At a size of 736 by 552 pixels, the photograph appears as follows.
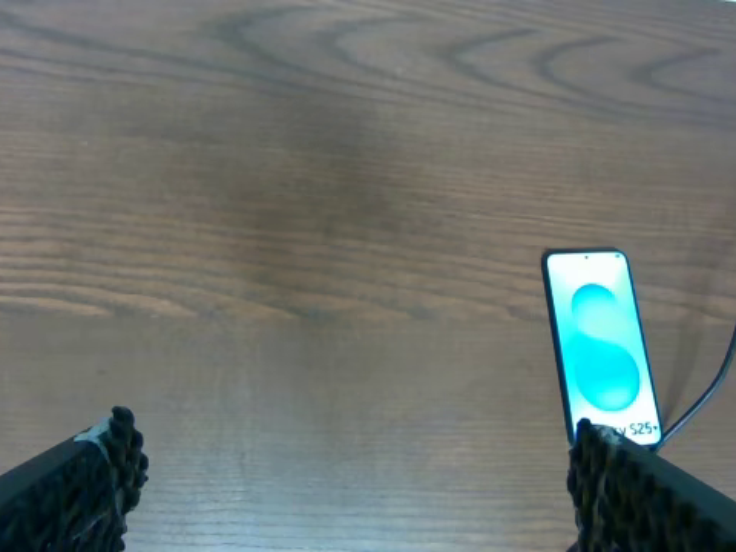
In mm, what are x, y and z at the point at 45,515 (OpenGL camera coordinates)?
(-49, -36, -74)

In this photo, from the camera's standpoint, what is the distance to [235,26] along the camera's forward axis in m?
0.432

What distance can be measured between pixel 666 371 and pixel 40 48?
22.71 inches

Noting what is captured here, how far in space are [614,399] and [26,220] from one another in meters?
0.465

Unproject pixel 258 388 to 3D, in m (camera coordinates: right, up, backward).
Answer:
(-0.079, -0.081, -0.357)

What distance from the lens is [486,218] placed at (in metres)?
0.421

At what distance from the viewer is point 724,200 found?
46.5 centimetres

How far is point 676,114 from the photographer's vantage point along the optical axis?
483mm

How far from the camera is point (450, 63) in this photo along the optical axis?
0.457m

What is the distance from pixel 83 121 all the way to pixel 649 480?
0.438 metres

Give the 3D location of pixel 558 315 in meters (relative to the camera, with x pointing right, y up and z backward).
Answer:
(0.153, -0.031, -0.402)

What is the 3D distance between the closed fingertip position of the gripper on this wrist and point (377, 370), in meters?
0.281

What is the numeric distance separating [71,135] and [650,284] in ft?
1.613

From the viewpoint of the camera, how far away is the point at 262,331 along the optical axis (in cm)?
36.7

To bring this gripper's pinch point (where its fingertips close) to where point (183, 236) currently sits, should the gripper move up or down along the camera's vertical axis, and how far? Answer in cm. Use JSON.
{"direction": "up", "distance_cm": 6.3}

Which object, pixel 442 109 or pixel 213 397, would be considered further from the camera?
pixel 442 109

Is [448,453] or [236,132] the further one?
[236,132]

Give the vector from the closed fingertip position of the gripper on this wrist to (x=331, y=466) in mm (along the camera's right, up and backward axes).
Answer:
(-23, -101, -256)

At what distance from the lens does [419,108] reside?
43.9 cm

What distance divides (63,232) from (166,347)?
11.7 centimetres

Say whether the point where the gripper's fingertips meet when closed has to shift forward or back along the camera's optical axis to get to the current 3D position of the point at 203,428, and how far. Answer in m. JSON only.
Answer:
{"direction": "forward", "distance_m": 0.249}

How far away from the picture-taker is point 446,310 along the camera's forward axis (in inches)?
15.52

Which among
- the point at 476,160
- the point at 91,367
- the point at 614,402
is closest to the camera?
the point at 91,367

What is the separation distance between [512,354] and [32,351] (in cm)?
35.0

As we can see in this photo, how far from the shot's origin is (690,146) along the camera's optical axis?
1.560 ft

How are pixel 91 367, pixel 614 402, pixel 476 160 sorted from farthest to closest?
pixel 476 160 > pixel 614 402 > pixel 91 367

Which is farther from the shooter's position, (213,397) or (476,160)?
(476,160)
